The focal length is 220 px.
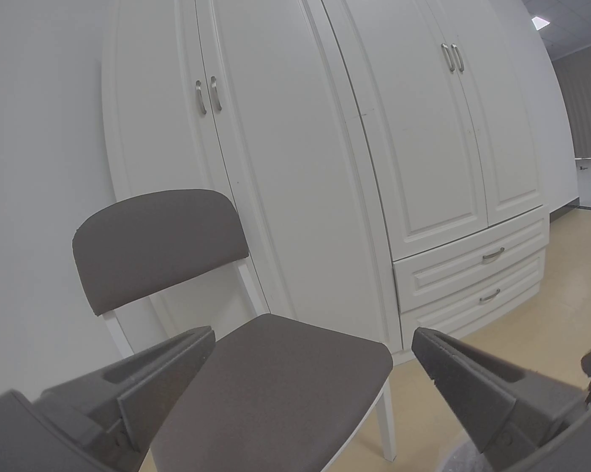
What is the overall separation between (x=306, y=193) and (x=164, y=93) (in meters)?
0.531

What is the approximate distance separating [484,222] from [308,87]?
2.379ft

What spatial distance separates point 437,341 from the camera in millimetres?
67

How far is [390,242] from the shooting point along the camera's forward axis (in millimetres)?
615

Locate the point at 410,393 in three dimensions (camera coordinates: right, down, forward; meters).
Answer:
(0.375, 0.539, 0.588)

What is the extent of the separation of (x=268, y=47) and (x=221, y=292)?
0.735m

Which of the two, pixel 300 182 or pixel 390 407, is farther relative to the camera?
pixel 300 182

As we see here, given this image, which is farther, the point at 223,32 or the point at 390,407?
the point at 223,32

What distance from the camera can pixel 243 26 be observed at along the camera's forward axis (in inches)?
19.00

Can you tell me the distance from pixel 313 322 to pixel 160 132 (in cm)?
73.9

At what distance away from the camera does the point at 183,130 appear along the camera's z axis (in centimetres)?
55.1

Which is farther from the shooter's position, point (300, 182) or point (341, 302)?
point (341, 302)

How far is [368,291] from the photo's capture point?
64.6 centimetres

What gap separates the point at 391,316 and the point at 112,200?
1.040 metres

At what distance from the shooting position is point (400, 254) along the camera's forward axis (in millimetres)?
621

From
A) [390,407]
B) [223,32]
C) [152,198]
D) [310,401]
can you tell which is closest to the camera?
[310,401]

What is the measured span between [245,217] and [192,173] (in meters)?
0.199

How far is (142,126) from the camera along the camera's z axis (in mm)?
547

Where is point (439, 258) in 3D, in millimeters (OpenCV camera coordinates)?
(455, 77, 612)

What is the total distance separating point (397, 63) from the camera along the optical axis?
1.644 feet

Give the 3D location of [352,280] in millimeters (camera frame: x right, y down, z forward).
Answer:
(171, 134, 639)

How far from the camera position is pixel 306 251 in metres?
0.621

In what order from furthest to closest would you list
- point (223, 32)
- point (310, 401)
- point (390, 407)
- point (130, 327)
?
point (130, 327), point (223, 32), point (390, 407), point (310, 401)
